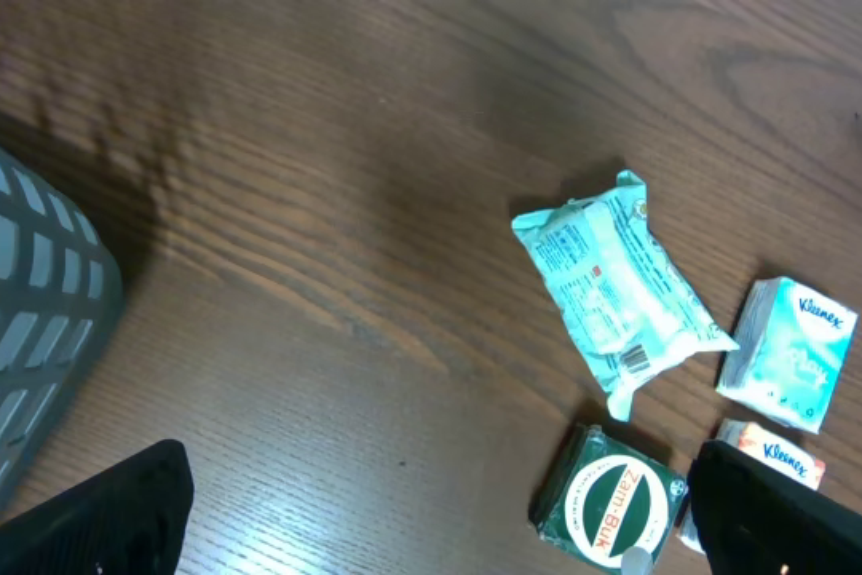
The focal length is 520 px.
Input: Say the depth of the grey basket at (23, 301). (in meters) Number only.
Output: 0.180
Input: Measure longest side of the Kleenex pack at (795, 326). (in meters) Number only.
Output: 0.076
